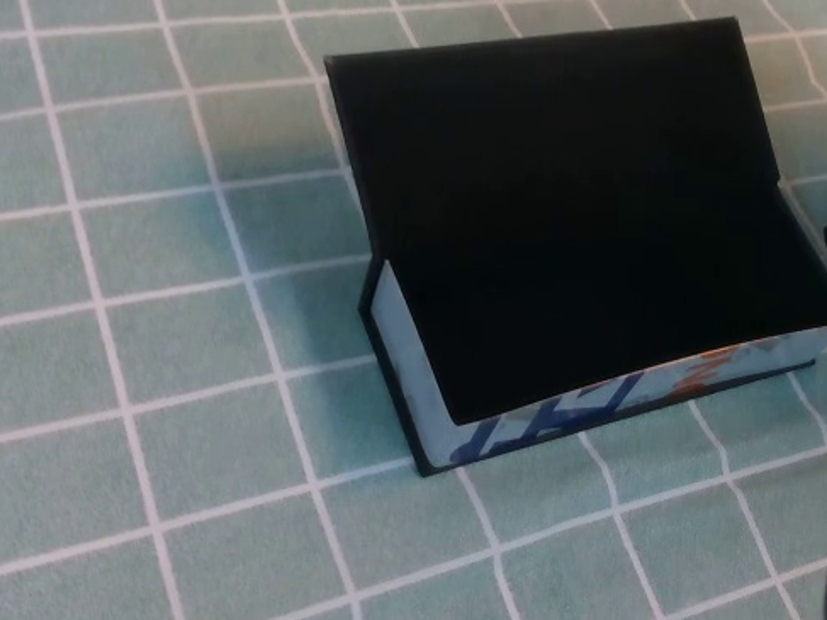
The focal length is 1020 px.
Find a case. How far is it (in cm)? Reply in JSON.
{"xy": [571, 236], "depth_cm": 35.2}
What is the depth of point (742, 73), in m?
0.387
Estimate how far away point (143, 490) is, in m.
0.314
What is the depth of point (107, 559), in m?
0.302
